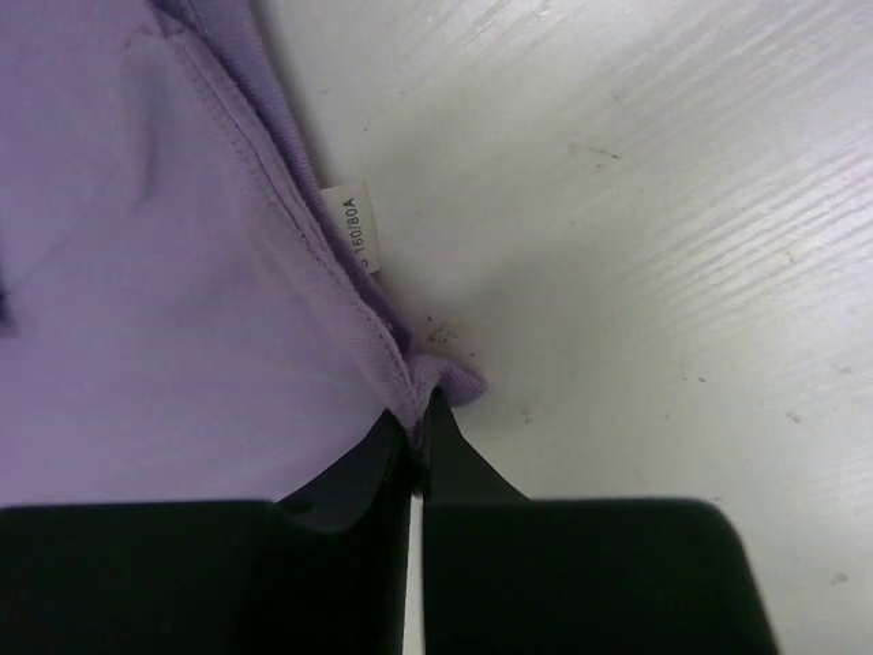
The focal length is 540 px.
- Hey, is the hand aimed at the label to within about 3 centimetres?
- Nope.
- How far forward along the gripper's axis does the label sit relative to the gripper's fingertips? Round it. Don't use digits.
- Three centimetres.
